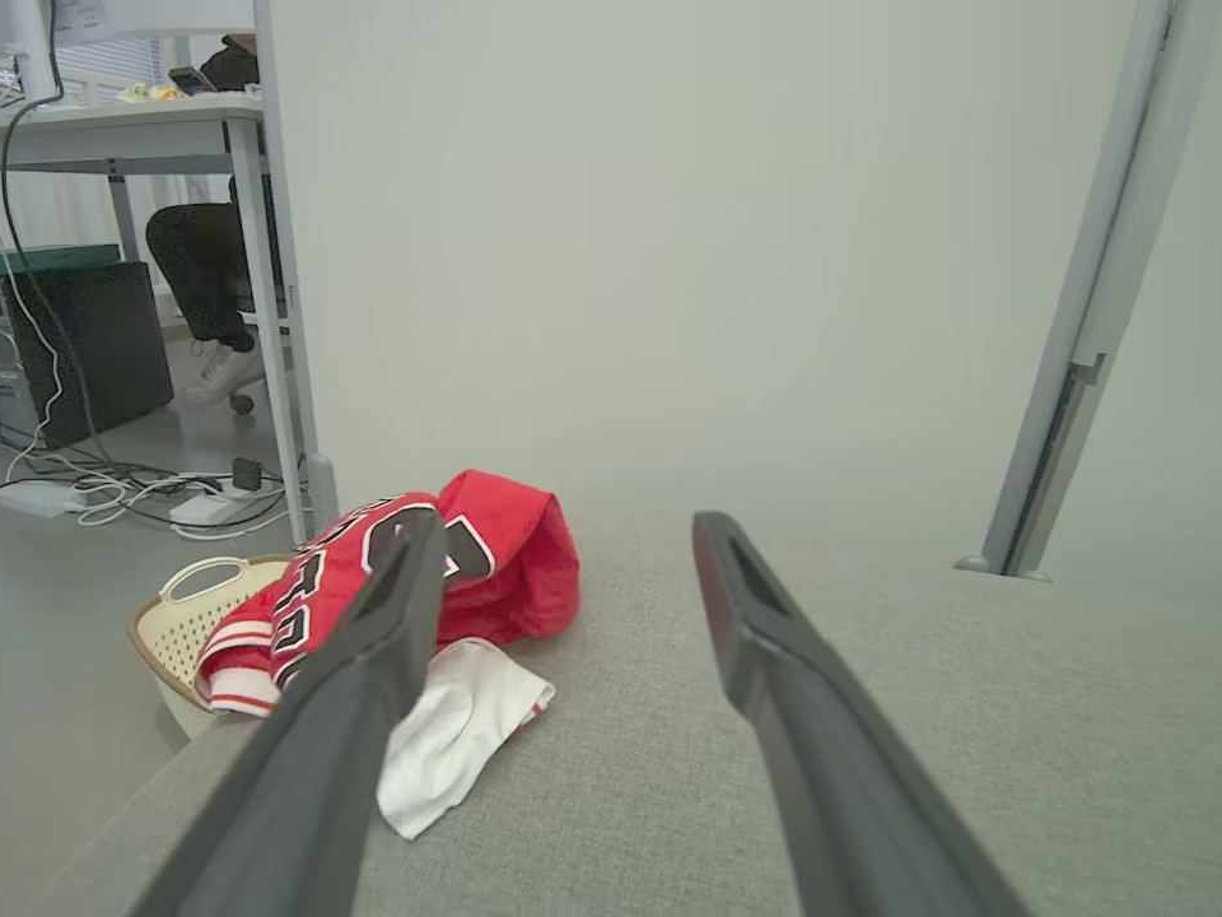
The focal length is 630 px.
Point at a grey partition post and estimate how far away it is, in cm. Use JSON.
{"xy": [1157, 142], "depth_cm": 58.7}
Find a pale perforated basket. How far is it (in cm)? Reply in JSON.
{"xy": [172, 622], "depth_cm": 78.7}
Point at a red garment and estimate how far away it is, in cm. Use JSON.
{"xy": [262, 634], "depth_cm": 31.9}
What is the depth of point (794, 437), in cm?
80.1
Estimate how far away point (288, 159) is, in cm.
85.1
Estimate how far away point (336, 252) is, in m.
0.882
